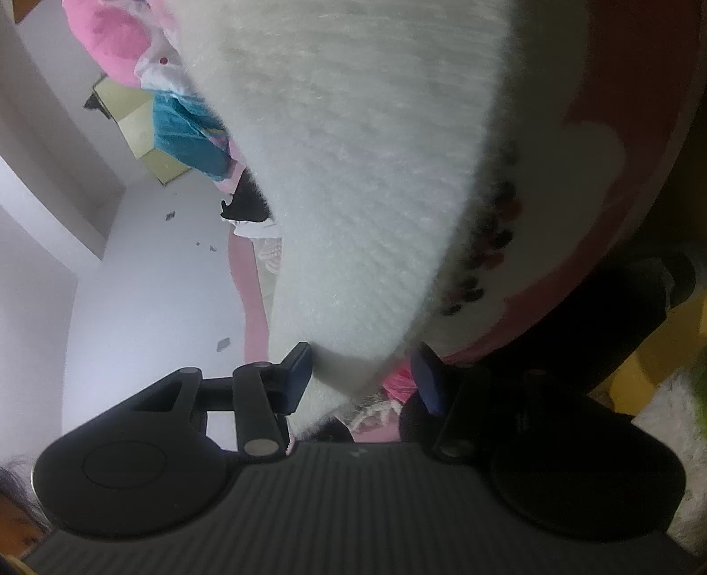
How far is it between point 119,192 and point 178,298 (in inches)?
69.42

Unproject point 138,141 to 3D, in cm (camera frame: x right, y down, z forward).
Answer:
(-163.3, -108.4, 197.5)

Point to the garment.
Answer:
(353, 176)

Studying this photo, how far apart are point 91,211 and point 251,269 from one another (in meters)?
2.260

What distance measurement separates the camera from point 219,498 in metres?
0.043

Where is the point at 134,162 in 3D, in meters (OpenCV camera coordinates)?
(-2.019, -1.128, 2.441)

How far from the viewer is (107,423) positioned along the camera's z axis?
5.4cm

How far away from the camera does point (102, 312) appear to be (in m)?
1.953

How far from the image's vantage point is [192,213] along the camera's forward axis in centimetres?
217.6

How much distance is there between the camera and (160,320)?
177.3 cm

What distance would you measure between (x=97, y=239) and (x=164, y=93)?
2.388 m

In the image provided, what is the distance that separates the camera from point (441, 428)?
6.5 cm

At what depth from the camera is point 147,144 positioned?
2022 mm

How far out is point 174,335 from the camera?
169.4 centimetres

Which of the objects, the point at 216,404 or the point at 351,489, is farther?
the point at 216,404

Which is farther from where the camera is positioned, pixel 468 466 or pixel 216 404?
pixel 216 404

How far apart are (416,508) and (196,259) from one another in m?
2.144

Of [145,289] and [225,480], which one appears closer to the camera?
[225,480]
